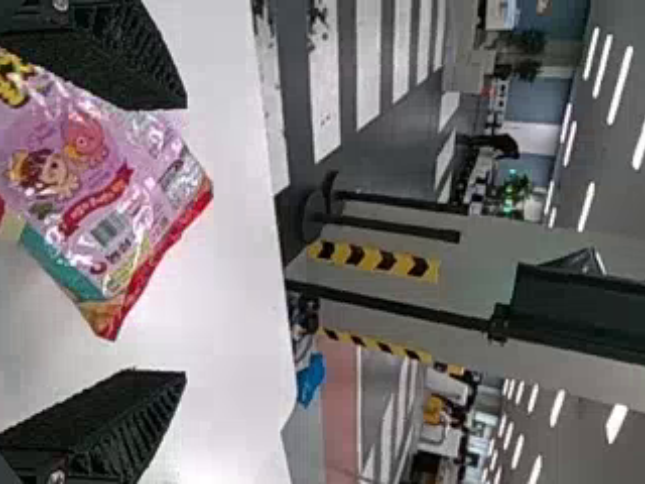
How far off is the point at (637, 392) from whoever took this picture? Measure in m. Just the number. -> 2.250
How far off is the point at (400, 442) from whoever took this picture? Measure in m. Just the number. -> 8.195
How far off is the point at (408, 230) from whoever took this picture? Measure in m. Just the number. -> 2.382
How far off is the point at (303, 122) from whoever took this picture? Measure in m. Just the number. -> 2.380
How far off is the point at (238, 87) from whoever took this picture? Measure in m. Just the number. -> 0.542
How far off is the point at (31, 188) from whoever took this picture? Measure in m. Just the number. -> 0.278
